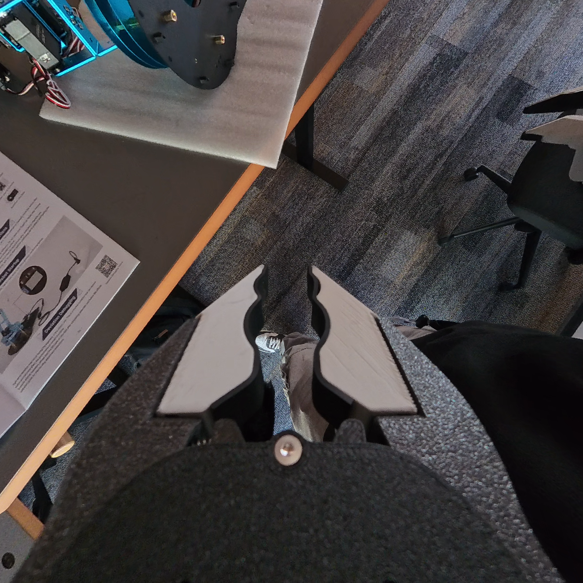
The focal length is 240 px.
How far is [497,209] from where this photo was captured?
131.2cm

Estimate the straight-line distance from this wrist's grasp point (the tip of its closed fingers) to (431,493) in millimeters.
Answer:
122

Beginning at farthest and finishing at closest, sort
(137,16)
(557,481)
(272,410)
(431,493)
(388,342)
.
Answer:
(272,410) > (137,16) > (557,481) > (388,342) > (431,493)

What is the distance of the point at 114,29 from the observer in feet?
0.749

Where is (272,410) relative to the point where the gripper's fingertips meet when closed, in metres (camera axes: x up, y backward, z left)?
(-0.463, -0.765, 0.071)

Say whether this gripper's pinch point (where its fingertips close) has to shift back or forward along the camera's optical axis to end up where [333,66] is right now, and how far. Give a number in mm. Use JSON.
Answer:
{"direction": "forward", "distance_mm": 157}

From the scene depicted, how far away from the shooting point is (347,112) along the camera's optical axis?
1.424 metres

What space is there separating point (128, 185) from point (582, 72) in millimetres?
2347

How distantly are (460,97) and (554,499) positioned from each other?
1902 millimetres

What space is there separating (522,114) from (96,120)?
199.5cm

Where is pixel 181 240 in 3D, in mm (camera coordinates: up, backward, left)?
(59, -284, 127)

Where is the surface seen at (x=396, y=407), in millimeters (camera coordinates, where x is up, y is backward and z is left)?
(-30, -64, -27)

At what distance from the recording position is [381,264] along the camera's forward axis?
1332mm

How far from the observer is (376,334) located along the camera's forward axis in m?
0.087

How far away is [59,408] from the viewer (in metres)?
0.276

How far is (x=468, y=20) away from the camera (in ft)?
4.663

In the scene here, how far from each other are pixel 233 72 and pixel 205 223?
18.6cm

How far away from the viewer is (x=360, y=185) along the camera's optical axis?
137.9cm

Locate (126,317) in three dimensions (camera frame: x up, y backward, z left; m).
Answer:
(-0.030, -0.280, 0.189)

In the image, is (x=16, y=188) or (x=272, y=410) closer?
(x=16, y=188)

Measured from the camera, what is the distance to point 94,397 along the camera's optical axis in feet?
3.680

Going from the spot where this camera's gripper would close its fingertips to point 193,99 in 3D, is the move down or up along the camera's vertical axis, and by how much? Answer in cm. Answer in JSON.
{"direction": "up", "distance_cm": 21.6}

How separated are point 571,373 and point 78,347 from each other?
493mm

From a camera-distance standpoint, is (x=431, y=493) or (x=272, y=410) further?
(x=272, y=410)

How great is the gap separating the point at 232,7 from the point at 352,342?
15.70 inches

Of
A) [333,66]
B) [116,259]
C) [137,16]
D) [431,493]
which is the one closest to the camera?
[431,493]

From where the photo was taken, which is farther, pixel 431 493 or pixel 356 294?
pixel 356 294
